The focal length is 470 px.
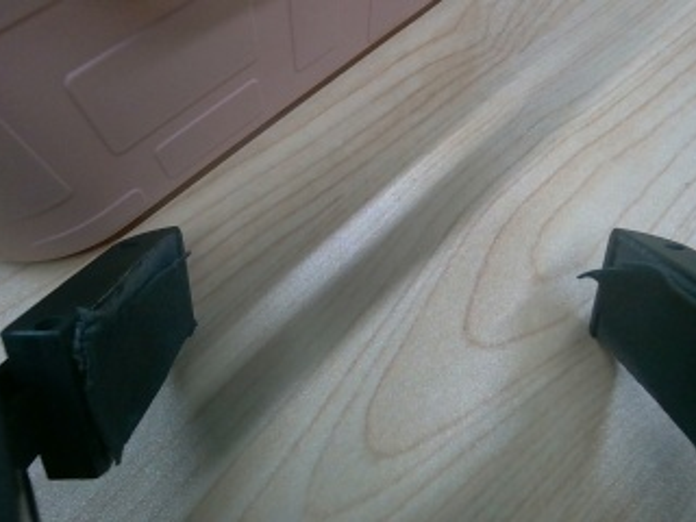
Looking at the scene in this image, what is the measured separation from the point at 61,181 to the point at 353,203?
0.193 feet

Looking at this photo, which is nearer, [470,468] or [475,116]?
[470,468]

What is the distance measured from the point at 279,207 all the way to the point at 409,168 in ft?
0.11

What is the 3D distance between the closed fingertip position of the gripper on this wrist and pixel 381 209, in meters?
0.01

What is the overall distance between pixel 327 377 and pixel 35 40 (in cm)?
7.2

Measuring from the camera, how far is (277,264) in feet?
0.35

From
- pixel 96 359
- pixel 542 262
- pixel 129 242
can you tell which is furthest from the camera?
pixel 542 262

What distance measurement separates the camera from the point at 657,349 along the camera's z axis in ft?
0.25

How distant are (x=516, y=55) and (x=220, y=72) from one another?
0.278 feet

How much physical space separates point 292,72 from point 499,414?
87mm

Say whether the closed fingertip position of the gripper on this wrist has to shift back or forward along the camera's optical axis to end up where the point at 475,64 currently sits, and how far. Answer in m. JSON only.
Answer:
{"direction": "forward", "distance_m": 0.018}

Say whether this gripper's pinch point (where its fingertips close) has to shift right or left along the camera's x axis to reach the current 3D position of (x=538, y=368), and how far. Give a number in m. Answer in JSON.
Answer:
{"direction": "right", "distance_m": 0.027}

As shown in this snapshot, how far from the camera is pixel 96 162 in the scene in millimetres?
86

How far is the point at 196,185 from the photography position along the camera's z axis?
11.4 cm

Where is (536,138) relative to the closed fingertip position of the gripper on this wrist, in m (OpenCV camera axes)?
(0.036, -0.033, 0.008)

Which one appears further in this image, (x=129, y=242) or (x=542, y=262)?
(x=542, y=262)

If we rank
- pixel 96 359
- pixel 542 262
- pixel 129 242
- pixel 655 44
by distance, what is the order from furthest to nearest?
pixel 655 44, pixel 542 262, pixel 129 242, pixel 96 359

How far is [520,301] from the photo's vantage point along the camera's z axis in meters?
0.10

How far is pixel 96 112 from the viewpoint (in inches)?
3.07

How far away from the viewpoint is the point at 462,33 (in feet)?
0.44

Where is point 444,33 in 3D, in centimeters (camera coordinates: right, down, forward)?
(2.8, -6.5, 13.5)

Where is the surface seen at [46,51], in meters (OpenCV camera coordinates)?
(-0.041, -0.029, 0.065)

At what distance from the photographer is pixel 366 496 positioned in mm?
86

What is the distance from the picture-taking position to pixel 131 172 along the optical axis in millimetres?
94

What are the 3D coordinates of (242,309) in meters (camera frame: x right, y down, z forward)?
(-0.022, 0.010, 0.101)

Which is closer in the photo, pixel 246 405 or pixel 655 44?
pixel 246 405
